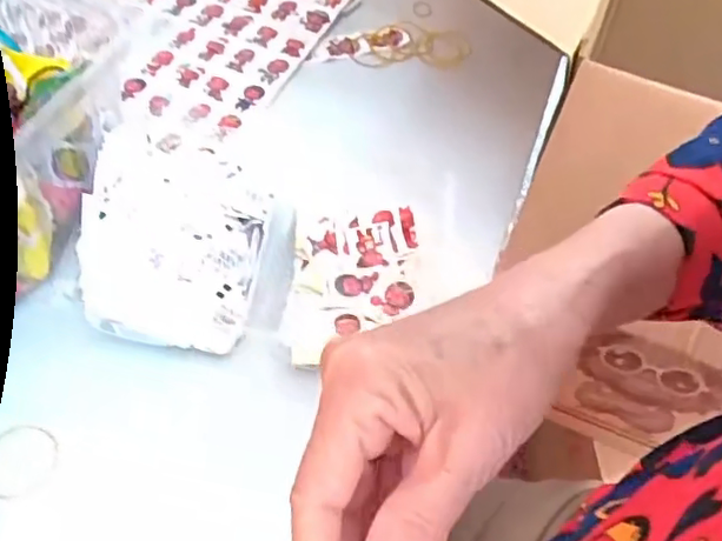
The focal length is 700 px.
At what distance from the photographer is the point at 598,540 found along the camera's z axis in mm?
306

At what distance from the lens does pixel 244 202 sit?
19.36 inches

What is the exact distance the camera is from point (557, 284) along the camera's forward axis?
0.245 m

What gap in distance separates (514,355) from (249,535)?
28.2cm

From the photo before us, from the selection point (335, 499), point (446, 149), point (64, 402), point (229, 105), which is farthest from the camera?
point (446, 149)

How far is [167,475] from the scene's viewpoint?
0.435 m

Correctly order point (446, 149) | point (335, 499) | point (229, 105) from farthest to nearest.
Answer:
point (446, 149), point (229, 105), point (335, 499)

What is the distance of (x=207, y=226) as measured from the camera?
1.549ft

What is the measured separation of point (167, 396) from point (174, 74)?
0.291m

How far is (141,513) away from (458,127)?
0.435m

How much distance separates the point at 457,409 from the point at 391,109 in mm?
468

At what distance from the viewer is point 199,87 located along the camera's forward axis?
58.8 cm

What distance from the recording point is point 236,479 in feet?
1.459

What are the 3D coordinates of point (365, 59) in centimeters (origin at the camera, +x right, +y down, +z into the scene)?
(0.4, -19.1, 63.8)

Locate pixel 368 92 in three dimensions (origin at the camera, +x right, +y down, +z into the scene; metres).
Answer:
(0.006, -0.161, 0.637)

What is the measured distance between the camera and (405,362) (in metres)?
0.222

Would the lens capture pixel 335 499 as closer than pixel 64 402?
Yes

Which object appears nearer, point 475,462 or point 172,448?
point 475,462

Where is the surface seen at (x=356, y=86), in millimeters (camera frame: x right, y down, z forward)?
(-4, -165, 632)

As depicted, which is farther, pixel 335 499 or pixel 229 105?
pixel 229 105

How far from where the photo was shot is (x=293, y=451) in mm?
453

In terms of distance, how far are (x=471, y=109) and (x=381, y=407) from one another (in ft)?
1.630

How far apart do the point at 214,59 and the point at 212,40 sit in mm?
25
